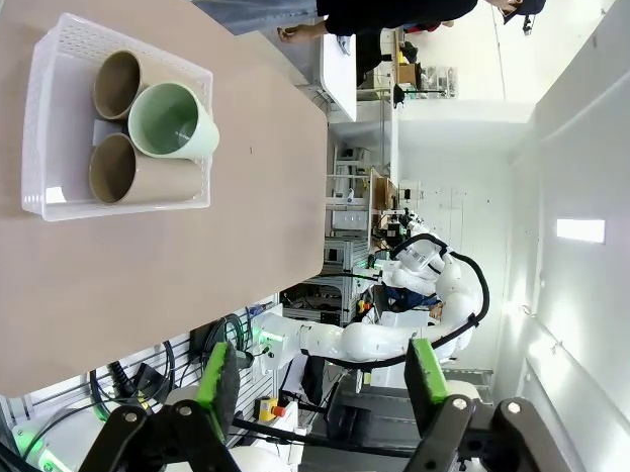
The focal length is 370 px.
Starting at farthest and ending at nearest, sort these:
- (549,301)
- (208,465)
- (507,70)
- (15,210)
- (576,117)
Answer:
(507,70), (549,301), (576,117), (15,210), (208,465)

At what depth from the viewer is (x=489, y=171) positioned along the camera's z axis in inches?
191.58

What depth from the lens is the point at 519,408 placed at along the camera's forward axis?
0.088 metres

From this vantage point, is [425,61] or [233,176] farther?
[425,61]

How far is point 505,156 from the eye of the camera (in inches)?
187.59

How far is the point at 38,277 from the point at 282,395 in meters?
1.205

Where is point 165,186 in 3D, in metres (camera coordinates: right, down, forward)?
(-0.192, -0.064, 0.442)

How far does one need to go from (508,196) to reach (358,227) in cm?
283.7

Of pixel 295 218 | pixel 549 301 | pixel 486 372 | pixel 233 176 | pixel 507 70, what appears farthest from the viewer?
pixel 486 372

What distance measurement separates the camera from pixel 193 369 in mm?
846

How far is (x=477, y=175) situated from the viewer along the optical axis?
493.2 cm

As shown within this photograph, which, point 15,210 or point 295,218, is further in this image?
point 295,218

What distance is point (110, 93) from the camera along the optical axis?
1.303 feet

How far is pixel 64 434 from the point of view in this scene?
42.6 centimetres

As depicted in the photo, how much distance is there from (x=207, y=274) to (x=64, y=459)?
43.1cm

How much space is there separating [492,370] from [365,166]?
152.86 inches

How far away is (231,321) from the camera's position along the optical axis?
101.7 centimetres

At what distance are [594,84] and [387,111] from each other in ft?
7.681

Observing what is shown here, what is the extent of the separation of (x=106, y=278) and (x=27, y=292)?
127 mm

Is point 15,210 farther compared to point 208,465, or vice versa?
point 15,210

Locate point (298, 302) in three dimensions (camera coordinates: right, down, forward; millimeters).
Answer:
(-126, 518, 2813)

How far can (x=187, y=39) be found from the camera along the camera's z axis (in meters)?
0.546

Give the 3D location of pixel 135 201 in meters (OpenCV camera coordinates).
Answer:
(-0.216, -0.042, 0.402)
